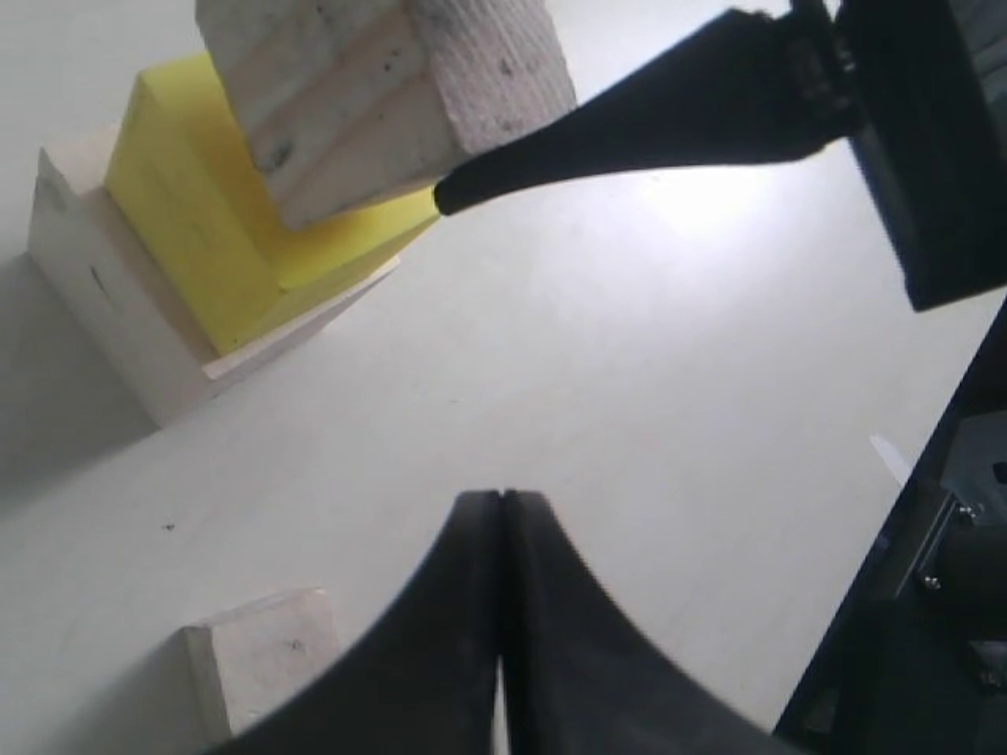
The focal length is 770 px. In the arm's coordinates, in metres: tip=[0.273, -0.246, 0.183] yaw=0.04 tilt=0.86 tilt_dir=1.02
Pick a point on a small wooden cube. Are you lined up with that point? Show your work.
Small wooden cube: pixel (257, 653)
Where the gripper would land if lowered vertically: (199, 578)
Error right in the image ≈ 0.012 m
Error up in the image ≈ -0.024 m
Image right, in the arm's axes = (cos(yaw), sin(yaw)) = (cos(0.04), sin(0.04)) = (0.999, 0.040)
Image up, in the arm's axes = (-sin(yaw), cos(yaw)) = (-0.040, 0.999)
Move = error right × image right + error up × image up = 0.012 × (0.999, 0.040) + (-0.024) × (-0.040, 0.999) = (0.013, -0.023) m
Target = tip + move = (0.273, -0.246) + (0.013, -0.023) = (0.286, -0.269) m
Length of the move = √(0.013² + (-0.023)²) = 0.026 m
Lined up (within 0.02 m)? 0.026 ≥ 0.02, so no
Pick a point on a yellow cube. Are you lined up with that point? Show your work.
Yellow cube: pixel (183, 180)
Where the gripper would land if lowered vertically: (199, 578)
Error right in the image ≈ -0.042 m
Error up in the image ≈ 0.089 m
Image right, in the arm's axes = (cos(yaw), sin(yaw)) = (cos(0.04), sin(0.04)) = (0.999, 0.040)
Image up, in the arm's axes = (-sin(yaw), cos(yaw)) = (-0.040, 0.999)
Move = error right × image right + error up × image up = -0.042 × (0.999, 0.040) + 0.089 × (-0.040, 0.999) = (-0.046, 0.087) m
Target = tip + move = (0.273, -0.246) + (-0.046, 0.087) = (0.227, -0.159) m
Length of the move = √((-0.046)² + 0.087²) = 0.098 m
Lined up (within 0.02 m)? 0.098 ≥ 0.02, so no
